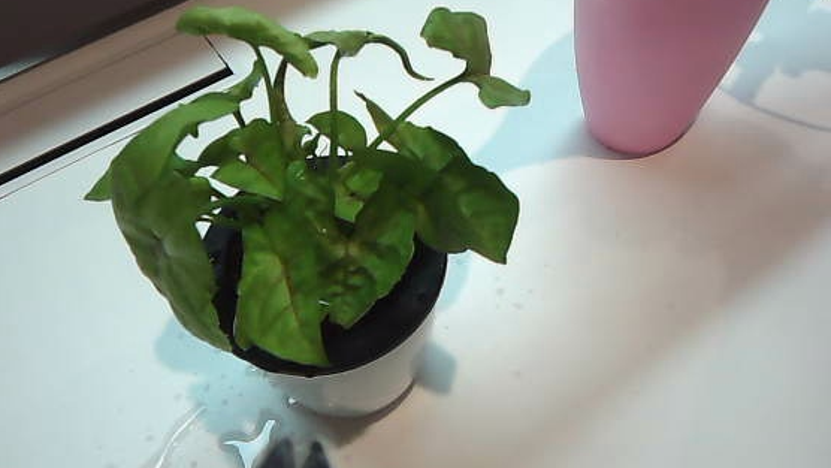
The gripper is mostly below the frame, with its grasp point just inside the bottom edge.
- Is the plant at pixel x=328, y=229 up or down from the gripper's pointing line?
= down
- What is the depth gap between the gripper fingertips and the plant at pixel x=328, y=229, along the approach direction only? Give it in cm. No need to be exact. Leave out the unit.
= 17
